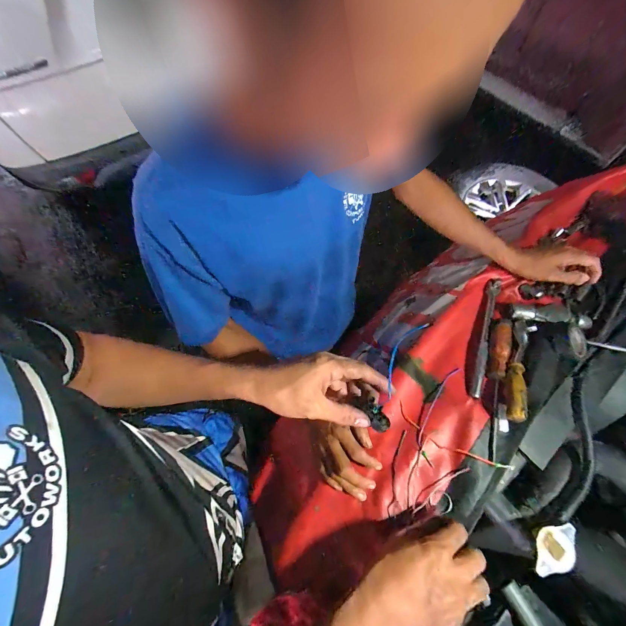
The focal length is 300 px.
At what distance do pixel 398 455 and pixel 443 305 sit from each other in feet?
0.931

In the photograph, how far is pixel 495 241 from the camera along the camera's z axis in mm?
527

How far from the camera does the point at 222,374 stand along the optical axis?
1.145 ft

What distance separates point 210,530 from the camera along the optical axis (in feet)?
1.041

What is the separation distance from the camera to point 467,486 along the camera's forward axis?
15.38 inches

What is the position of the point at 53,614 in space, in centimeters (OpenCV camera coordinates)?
(-15.0, 17.4, 17.4)

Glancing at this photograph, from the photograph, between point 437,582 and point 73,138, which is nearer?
point 437,582

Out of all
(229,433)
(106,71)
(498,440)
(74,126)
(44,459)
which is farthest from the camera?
(74,126)

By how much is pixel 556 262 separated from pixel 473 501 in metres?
0.398

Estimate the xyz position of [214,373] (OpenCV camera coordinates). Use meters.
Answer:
(-0.115, 0.071, 0.352)

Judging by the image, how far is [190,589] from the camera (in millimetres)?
280

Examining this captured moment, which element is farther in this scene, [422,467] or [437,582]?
[422,467]

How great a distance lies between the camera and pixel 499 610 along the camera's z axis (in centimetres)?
48.2

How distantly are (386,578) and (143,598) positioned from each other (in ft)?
0.705

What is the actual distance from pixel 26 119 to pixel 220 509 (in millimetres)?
1298

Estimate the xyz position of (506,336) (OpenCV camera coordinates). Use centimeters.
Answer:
(30.3, 3.6, 47.0)

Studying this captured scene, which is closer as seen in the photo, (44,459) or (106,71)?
(44,459)

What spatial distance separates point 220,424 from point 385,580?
0.321 metres

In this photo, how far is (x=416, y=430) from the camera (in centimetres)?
44.2

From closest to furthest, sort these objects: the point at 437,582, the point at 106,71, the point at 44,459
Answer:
the point at 44,459
the point at 437,582
the point at 106,71

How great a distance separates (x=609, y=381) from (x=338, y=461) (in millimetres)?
415

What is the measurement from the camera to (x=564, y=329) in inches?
18.44

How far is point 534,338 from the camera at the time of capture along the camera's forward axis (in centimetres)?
47.7
